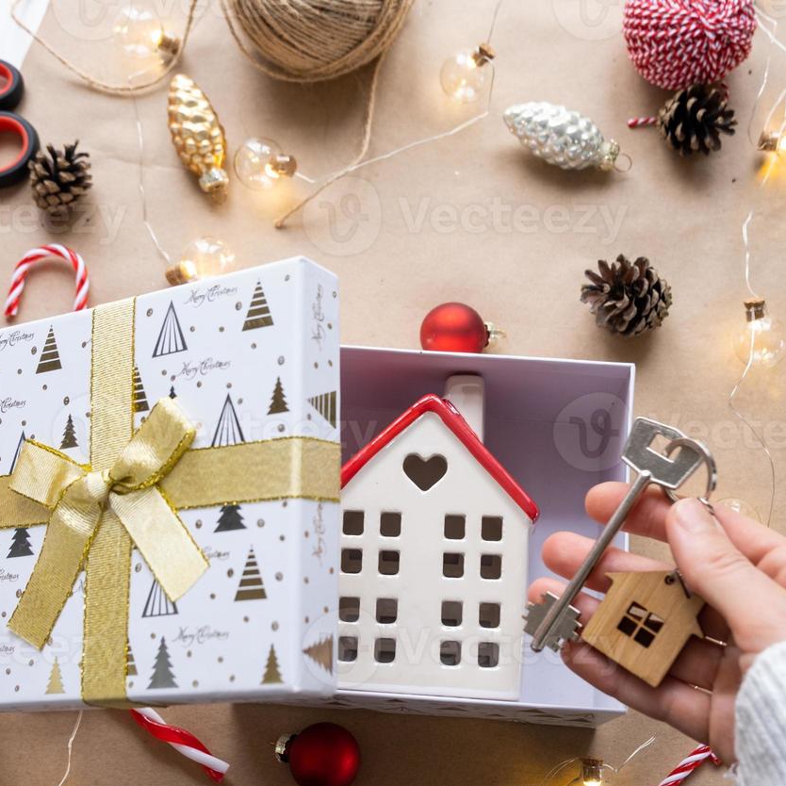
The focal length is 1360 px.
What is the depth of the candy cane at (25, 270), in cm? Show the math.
Endpoints: (8, 289), (91, 289)
Physical size ~ 4.4 cm
Size in pixels = 91 - 8 = 83 px
Depth = focal length * physical size / size in pixels = 1360 * 4.4 / 83 = 72.1 cm
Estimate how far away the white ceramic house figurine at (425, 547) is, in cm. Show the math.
Endpoints: (441, 396), (435, 696)
Physical size ~ 13.6 cm
Size in pixels = sqrt((441 - 435)**2 + (696 - 396)**2) = 300 px
Depth = focal length * physical size / size in pixels = 1360 * 13.6 / 300 = 61.7 cm
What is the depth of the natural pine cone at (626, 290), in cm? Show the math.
Endpoints: (580, 295), (672, 295)
Physical size ~ 4.7 cm
Size in pixels = 672 - 580 = 92 px
Depth = focal length * physical size / size in pixels = 1360 * 4.7 / 92 = 69.5 cm
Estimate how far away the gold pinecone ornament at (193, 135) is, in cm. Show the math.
Endpoints: (172, 78), (222, 193)
Physical size ~ 6.6 cm
Size in pixels = sqrt((222 - 172)**2 + (193 - 78)**2) = 125 px
Depth = focal length * physical size / size in pixels = 1360 * 6.6 / 125 = 71.8 cm
